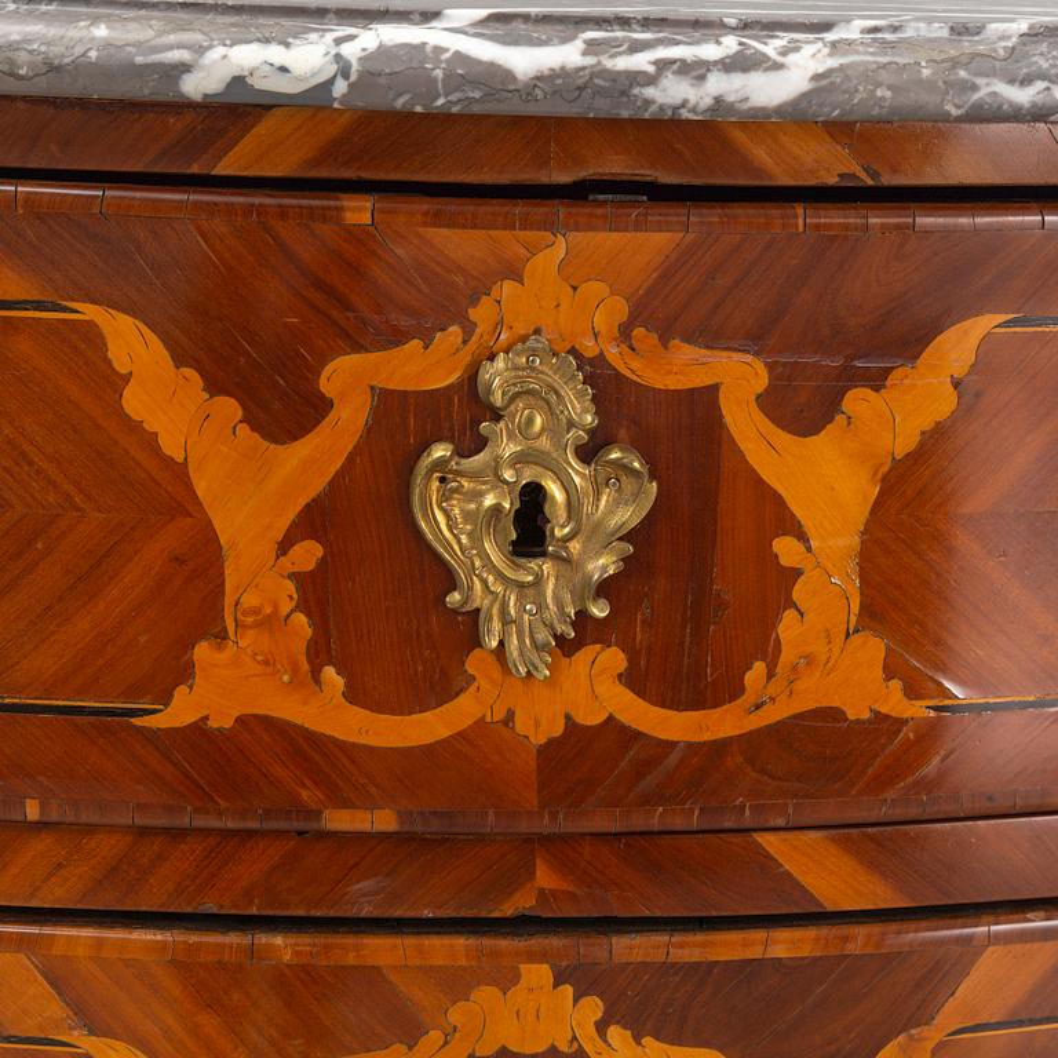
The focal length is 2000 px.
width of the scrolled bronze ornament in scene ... 2.6 inches.
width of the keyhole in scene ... 0.4 inches.
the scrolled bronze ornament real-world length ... 3.8 inches.
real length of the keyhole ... 0.9 inches.
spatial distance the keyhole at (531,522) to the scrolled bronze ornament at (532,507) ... 0.2 inches.
